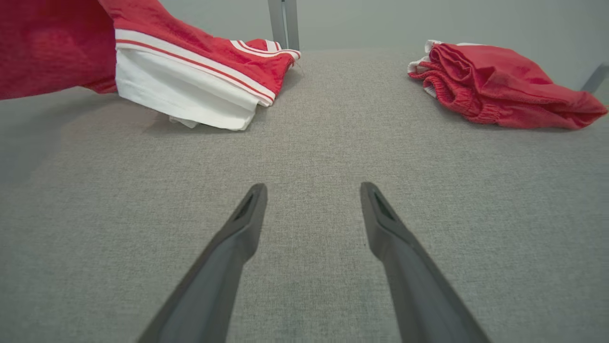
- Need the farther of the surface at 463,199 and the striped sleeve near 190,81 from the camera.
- The striped sleeve near 190,81
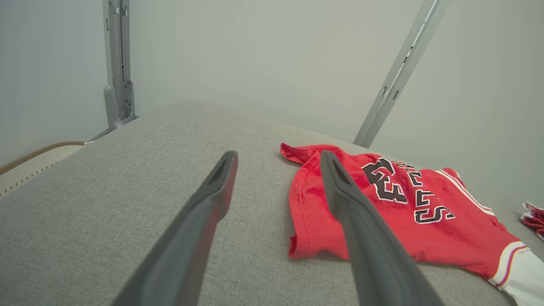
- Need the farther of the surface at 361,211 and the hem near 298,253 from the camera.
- The hem near 298,253
